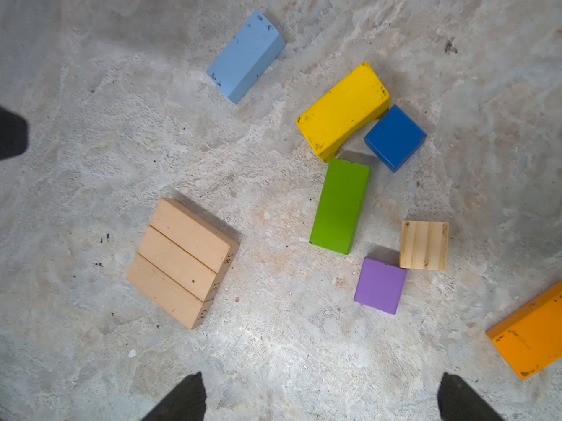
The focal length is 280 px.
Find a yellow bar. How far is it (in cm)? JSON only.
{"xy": [341, 109], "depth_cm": 18.5}
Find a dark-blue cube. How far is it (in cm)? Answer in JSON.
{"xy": [395, 137], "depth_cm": 19.0}
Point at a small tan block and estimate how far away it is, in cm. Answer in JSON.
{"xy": [425, 244], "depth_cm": 18.6}
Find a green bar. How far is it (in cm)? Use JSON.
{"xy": [339, 205], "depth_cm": 19.9}
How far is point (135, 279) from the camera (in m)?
0.241
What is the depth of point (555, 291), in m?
0.172
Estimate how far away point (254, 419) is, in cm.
23.0
